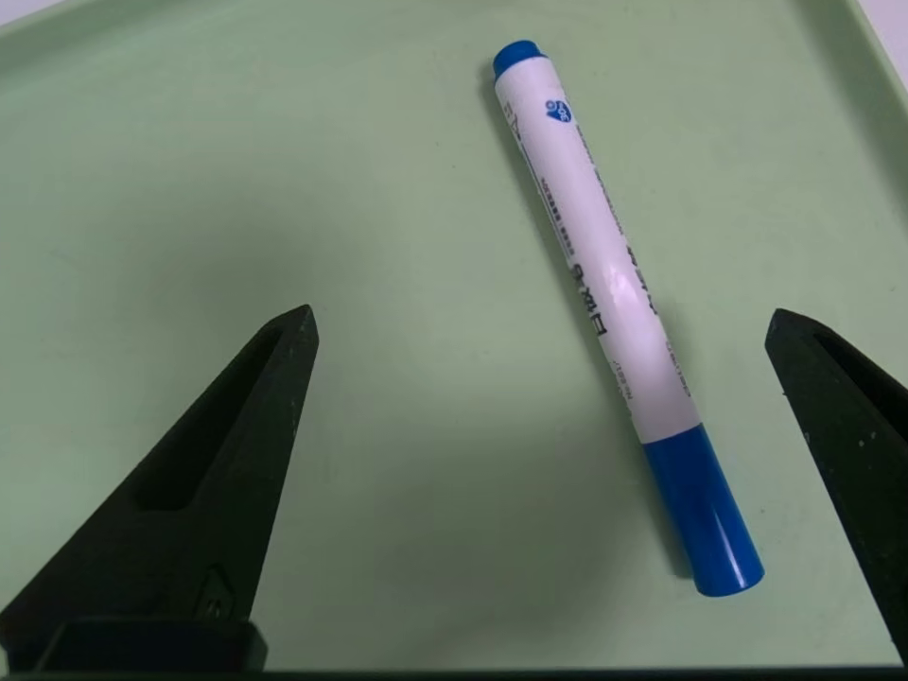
Q: Tell me if the blue cap would slide into a 1 inch opening without touching the sides.
A) No B) Yes
A: B
Q: How long would the blue cap be if I held it up to a ruler?
A) 0.7 inches B) 1.5 inches
A: B
